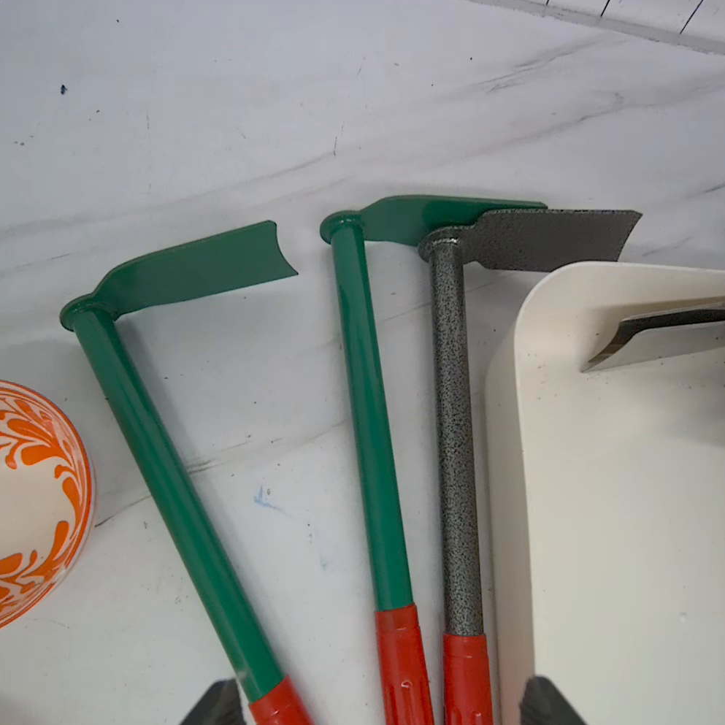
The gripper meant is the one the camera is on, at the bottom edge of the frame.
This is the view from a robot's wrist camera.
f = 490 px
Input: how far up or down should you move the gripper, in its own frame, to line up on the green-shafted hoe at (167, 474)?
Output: Down: 5.8cm.
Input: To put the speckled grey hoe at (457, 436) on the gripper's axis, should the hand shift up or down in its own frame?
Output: Down.
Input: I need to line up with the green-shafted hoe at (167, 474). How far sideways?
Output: Left: 10.5cm.
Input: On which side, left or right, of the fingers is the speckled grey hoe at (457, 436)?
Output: Right.
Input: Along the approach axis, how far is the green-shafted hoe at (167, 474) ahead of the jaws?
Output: 16.5cm.
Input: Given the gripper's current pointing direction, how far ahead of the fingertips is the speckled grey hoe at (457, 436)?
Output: 19.6cm.
